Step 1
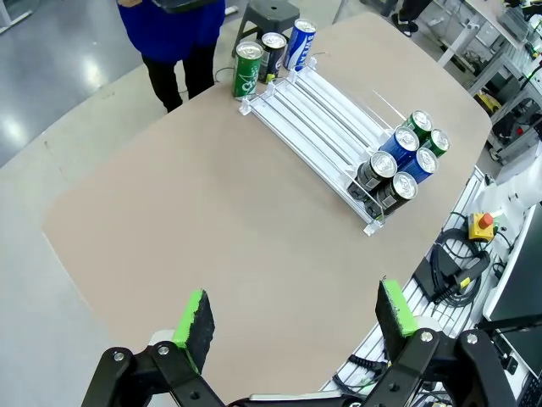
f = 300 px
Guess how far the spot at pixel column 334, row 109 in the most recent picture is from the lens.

Roughly 0.680 metres.

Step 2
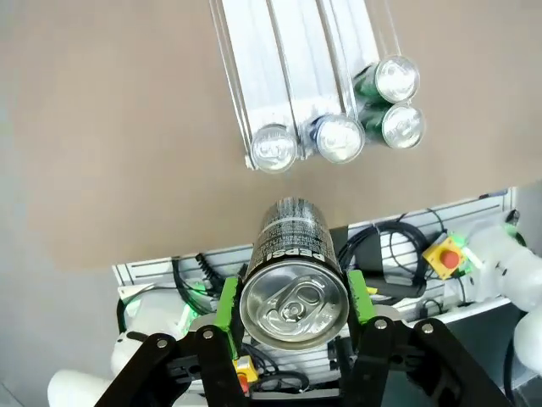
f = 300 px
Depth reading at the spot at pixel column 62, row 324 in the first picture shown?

I'd say 1.148 metres.

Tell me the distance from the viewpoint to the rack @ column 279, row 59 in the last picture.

It's about 0.411 metres away.

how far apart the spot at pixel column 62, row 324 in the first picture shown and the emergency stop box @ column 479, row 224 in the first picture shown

Best guess: 1.745 metres.

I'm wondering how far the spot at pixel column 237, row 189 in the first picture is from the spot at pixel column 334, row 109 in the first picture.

approx 0.309 metres

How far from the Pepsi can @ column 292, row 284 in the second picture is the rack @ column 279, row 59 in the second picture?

Around 0.383 metres, point to point.

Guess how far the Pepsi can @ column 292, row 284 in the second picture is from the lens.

0.132 metres.

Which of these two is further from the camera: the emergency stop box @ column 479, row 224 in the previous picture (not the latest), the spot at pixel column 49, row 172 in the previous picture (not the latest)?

The spot at pixel column 49, row 172 in the previous picture (not the latest), it's more distant.

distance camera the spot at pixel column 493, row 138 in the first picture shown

2.015 metres.

